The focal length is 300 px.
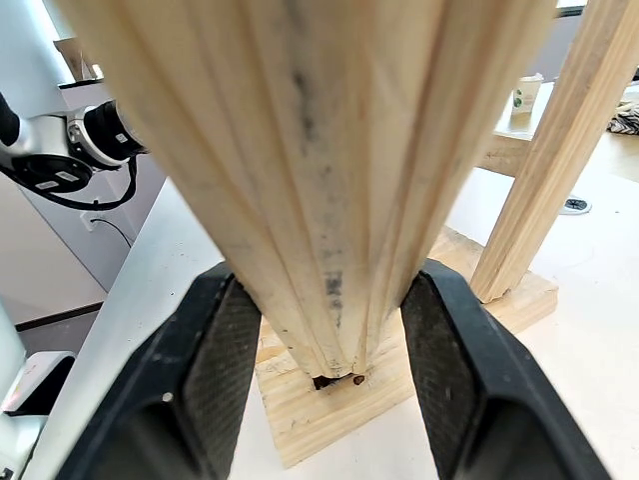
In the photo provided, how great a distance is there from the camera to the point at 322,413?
0.183 meters

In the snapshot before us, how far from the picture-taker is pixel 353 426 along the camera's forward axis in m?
0.193

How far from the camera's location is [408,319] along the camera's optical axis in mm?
83

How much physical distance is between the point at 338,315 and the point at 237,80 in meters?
0.058

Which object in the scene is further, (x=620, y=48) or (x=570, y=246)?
(x=570, y=246)

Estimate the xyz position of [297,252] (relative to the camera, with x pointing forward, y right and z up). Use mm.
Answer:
(60, -6, -1)

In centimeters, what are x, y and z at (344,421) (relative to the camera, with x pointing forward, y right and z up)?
(18.8, 1.2, -10.6)

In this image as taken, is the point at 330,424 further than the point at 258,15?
Yes

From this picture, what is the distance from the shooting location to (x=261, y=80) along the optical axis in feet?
0.134

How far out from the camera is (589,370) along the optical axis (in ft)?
0.682

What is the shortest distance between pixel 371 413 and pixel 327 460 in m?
0.038

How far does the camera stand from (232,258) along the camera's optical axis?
0.063m

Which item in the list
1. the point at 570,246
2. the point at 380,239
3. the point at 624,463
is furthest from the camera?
the point at 570,246

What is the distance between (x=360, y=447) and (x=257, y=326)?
0.150 metres

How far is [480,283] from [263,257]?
214 mm

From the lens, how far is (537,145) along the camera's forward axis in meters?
0.168

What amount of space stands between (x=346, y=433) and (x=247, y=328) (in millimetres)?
155

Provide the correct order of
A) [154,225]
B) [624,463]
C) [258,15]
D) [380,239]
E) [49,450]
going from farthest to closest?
[154,225]
[49,450]
[624,463]
[380,239]
[258,15]

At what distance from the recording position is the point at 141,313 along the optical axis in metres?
0.332

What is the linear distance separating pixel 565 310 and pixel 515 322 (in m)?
0.054

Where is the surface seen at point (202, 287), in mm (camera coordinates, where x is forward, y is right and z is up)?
(69, -28, -9)

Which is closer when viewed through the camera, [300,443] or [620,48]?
[620,48]

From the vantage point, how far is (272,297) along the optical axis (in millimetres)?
75
